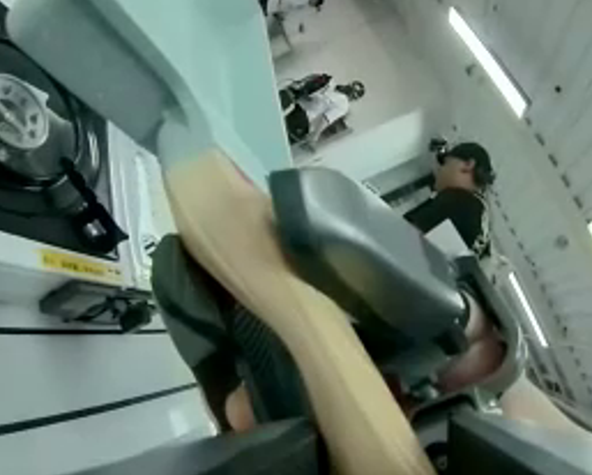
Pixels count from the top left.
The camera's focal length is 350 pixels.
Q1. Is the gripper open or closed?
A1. Closed around an object

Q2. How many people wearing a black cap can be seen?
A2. There is one person wearing a black cap.

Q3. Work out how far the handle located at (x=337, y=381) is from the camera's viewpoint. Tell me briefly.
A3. 8 cm.

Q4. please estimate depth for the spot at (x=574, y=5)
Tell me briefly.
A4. Depth: 159 cm.

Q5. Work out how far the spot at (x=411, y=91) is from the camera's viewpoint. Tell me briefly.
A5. Close to 423 cm.

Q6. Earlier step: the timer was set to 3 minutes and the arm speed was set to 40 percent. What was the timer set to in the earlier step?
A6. 3 minutes

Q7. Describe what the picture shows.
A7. A dark gripper holds a tan, handle-like part joined to a pale teal piece, with a black appliance-like object on the left and people in a white room behind.

